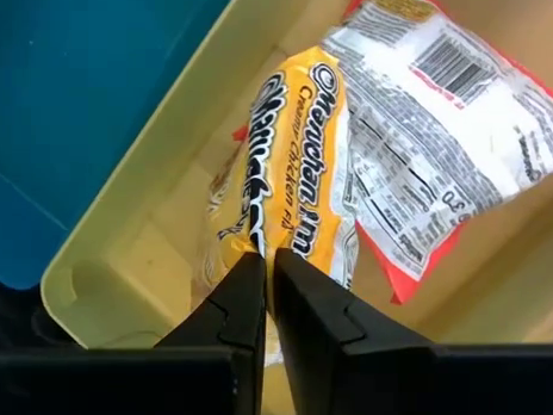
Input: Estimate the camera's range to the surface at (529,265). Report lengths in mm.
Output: 205
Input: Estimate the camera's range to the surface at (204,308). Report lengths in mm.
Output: 70
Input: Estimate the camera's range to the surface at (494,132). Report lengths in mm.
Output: 182
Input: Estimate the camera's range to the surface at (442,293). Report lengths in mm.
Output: 226
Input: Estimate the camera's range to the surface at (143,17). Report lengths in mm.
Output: 243
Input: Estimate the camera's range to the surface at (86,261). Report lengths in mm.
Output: 224
